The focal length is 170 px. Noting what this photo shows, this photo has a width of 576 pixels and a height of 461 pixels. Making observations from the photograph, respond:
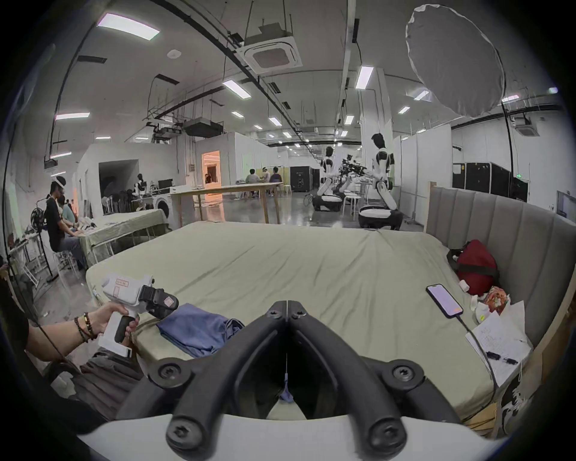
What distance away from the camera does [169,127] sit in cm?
533.2

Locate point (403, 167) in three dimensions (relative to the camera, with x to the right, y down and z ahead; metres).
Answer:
(2.627, -1.440, 3.145)

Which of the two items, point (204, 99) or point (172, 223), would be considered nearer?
point (172, 223)

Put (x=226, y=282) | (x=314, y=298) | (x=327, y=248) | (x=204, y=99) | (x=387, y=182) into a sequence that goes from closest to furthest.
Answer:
(x=314, y=298) < (x=226, y=282) < (x=327, y=248) < (x=387, y=182) < (x=204, y=99)

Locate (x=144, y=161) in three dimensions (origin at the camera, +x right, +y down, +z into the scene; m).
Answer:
(-6.010, -2.889, 5.057)

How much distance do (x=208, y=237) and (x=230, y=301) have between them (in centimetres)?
70.2

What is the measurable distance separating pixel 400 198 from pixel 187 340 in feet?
14.35

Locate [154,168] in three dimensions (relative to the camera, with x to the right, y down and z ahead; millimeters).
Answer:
(-5809, -2712, 5577)

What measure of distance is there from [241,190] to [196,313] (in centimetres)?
190.4

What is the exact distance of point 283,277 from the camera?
1.964ft

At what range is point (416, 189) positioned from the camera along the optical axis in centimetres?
263.4

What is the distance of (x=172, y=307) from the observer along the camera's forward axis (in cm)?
32.3

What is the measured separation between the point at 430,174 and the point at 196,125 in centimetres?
752.2

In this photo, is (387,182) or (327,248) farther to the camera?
(387,182)

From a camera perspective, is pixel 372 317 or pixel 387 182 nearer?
pixel 372 317

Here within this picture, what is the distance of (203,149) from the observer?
6.98 m

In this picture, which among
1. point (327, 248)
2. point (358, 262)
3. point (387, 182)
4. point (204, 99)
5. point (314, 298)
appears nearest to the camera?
point (314, 298)

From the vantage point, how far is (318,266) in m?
0.67

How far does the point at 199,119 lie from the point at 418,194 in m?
7.34

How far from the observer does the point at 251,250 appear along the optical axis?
84.3 centimetres

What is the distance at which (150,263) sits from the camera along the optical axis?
0.67 m

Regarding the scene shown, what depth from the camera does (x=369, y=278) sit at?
561 mm

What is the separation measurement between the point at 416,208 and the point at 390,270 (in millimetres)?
3035
